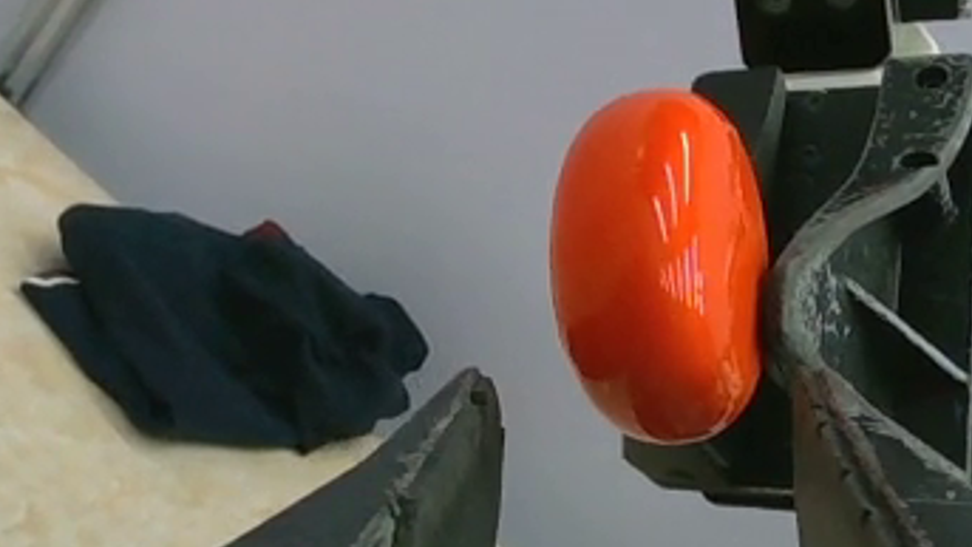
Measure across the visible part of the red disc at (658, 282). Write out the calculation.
Real size ≈ 4.7 cm
Opposite edges: (658, 92), (658, 440)
Size in the image = 440 - 92 = 348 px
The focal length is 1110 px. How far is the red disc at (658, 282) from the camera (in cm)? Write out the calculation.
Distance from the camera = focal length · real size / size in the image = 1110 · 4.7 / 348 = 15.0 cm
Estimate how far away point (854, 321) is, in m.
0.20
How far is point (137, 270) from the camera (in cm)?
61.7
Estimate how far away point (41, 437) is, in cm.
52.0
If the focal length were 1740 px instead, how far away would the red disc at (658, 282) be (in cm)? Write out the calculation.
Distance from the camera = focal length · real size / size in the image = 1740 · 4.7 / 348 = 23.5 cm
